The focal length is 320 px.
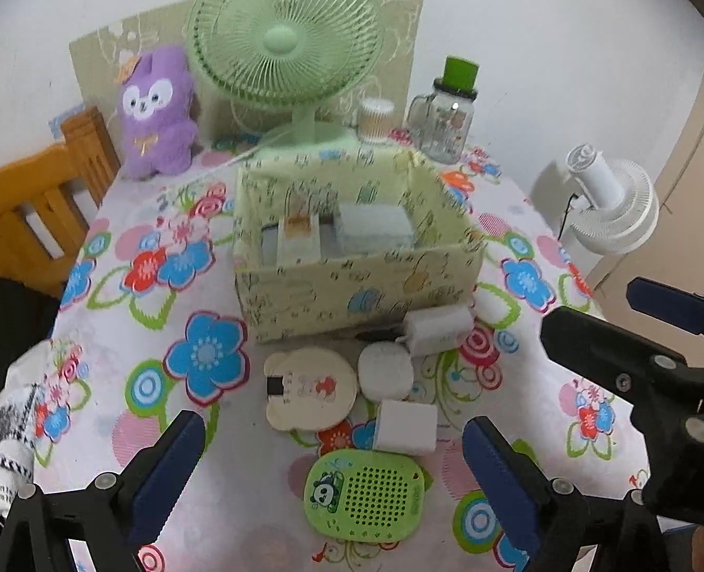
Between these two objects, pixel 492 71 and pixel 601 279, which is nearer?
pixel 492 71

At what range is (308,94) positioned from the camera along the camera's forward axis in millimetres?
327

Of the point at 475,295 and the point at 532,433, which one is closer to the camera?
the point at 532,433

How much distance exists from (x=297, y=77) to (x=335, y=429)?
1.164 ft

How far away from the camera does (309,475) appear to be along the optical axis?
20.6 cm

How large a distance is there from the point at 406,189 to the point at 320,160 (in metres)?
0.11

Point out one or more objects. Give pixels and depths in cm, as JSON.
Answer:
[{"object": "purple plush rabbit", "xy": [156, 115], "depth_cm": 36.5}, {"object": "cream bear-shaped compact", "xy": [310, 390], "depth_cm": 24.8}, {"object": "round desk", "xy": [276, 560], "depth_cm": 16.7}, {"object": "white cube-shaped block", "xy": [407, 426], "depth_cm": 22.1}, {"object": "green cap", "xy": [461, 73], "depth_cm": 38.7}, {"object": "pale green patterned box", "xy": [355, 293], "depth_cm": 24.3}]

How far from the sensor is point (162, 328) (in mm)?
276

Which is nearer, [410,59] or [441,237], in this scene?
[441,237]

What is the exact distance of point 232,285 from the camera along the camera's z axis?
314 mm

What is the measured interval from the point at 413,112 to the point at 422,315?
1.304 feet

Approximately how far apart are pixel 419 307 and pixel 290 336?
11.8cm

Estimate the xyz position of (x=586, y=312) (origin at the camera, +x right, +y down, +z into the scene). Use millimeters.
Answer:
(314, 25, 344)

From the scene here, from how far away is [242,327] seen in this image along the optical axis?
0.29m

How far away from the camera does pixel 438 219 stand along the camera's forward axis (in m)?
0.31

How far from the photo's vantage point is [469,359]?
0.29 metres

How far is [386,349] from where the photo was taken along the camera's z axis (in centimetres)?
26.5

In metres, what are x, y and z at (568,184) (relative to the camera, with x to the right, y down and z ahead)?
(0.665, -0.331, 0.791)
